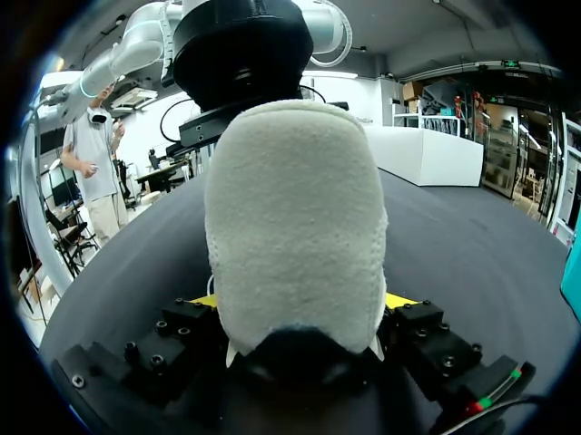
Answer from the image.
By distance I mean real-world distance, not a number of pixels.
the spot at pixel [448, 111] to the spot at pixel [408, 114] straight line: 4.8 feet
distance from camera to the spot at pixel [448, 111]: 6.9 feet
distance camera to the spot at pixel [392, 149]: 1.6 feet
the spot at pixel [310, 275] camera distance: 0.2 feet
